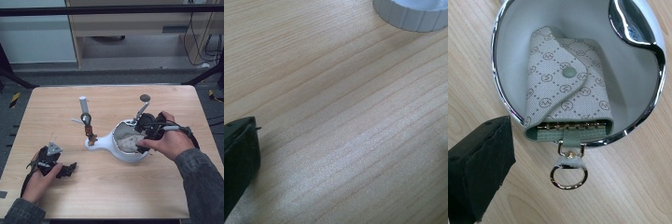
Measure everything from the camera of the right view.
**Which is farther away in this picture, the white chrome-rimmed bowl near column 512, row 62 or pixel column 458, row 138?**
Pixel column 458, row 138, I'd say.

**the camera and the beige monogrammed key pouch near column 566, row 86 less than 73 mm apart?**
no

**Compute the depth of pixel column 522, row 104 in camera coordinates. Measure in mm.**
I'd say 164 mm.

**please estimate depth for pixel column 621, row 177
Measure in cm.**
It's roughly 23.7 cm from the lens.

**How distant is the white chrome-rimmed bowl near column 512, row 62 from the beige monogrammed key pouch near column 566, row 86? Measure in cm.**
5.8 cm

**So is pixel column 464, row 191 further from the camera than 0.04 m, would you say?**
yes

